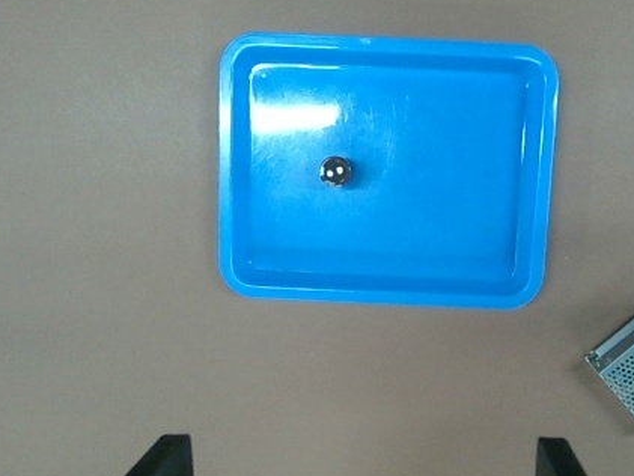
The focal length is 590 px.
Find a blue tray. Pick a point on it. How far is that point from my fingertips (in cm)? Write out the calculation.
Where the fingertips would meet: at (364, 469), depth ≈ 16.4 cm
Blue tray: at (441, 128), depth ≈ 60.6 cm
Ahead = object depth − fingertip depth = 60.6 − 16.4 = 44.2 cm
Right of the fingertips ≈ 5.3 cm
Down from the fingertips ≈ -18.7 cm
Distance = √(ahead² + right² + down²) = √(44.2² + 5.3² + (-18.7)²) = 48.3 cm
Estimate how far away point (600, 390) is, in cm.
65.3
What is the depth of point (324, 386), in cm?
64.9
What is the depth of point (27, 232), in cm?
61.9
